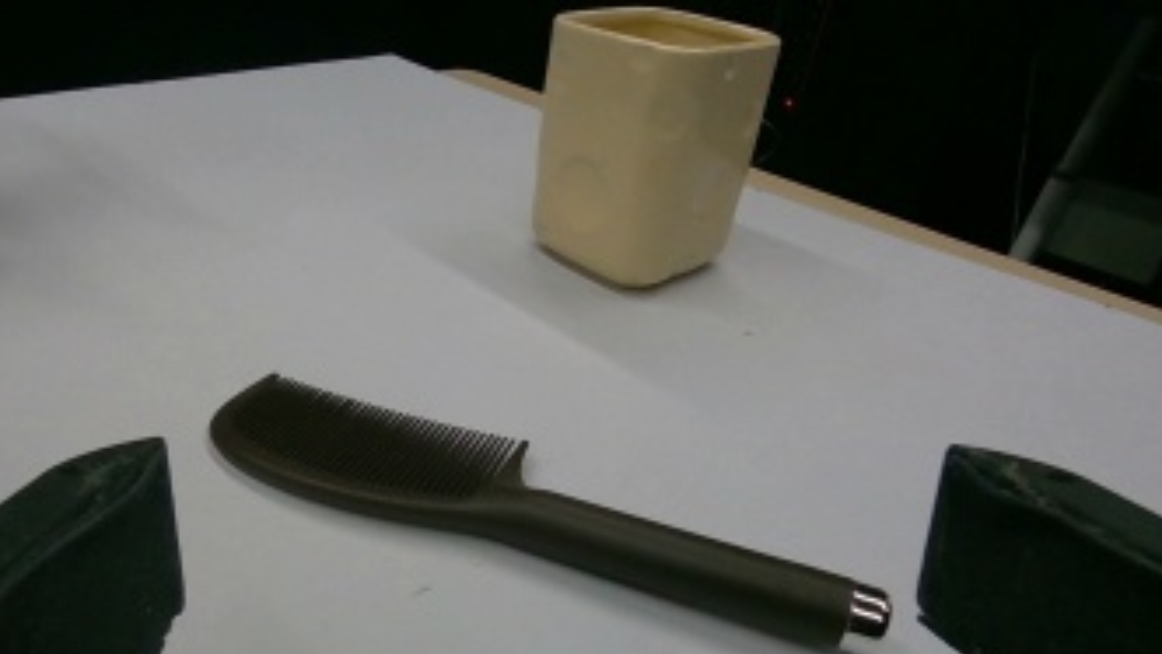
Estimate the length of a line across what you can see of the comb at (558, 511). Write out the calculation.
True span ≈ 21.4 cm
Edge pixels: (218, 412), (890, 609)
Span in the image = √((890 - 218)² + (609 - 412)²) = 700 px
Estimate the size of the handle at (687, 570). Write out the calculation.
True span ≈ 11.1 cm
Edge pixels: (480, 511), (883, 627)
Span in the image = √((883 - 480)² + (627 - 511)²) = 419 px
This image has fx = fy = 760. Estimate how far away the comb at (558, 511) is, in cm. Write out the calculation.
Distance from the camera = focal length · true span / span in the image = 760 · 21.4 / 700 = 23.2 cm
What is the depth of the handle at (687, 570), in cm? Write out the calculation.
Distance from the camera = focal length · true span / span in the image = 760 · 11.1 / 419 = 20.1 cm
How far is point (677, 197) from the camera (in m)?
0.34
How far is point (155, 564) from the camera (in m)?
0.08
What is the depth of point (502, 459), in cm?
24.9
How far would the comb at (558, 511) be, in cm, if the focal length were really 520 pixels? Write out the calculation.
Distance from the camera = focal length · true span / span in the image = 520 · 21.4 / 700 = 15.9 cm
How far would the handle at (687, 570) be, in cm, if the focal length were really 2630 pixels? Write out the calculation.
Distance from the camera = focal length · true span / span in the image = 2630 · 11.1 / 419 = 69.7 cm
